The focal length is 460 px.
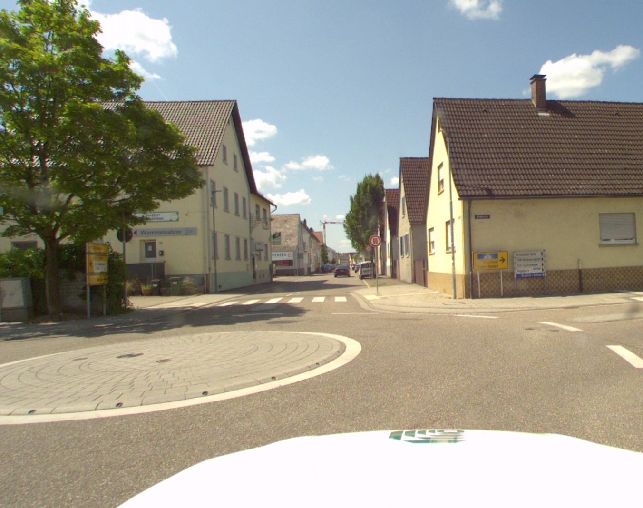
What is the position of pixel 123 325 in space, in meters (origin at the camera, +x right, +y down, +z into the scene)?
(-5.69, 2.12, 15.48)

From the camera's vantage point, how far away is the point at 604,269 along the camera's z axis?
16.3 m

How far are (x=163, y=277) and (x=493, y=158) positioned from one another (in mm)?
21405

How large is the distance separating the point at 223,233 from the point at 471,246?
2124cm

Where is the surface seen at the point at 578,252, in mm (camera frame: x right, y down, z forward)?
(10071, -61, 16479)

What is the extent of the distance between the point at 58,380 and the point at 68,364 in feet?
4.73

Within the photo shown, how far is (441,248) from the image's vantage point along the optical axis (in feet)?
68.4

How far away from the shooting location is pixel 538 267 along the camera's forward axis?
16303 mm

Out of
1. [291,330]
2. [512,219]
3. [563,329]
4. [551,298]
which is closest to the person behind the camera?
[563,329]

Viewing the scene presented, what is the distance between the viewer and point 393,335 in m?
9.02

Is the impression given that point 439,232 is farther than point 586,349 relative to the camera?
Yes

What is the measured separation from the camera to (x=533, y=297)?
16.0m

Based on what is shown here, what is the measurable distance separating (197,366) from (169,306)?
1616 centimetres

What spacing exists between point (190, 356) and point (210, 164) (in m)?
24.4

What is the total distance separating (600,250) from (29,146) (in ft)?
67.7

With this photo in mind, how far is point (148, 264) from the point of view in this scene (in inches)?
1166

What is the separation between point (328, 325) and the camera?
1144 cm

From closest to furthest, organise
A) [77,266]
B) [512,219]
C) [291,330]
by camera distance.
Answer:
[291,330], [512,219], [77,266]

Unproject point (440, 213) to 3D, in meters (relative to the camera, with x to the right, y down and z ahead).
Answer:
(5.61, -1.86, 20.77)

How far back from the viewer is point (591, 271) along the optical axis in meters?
16.4

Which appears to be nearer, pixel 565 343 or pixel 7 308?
pixel 565 343

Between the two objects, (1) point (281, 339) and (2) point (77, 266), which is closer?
(1) point (281, 339)

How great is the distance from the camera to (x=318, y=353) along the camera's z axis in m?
7.29
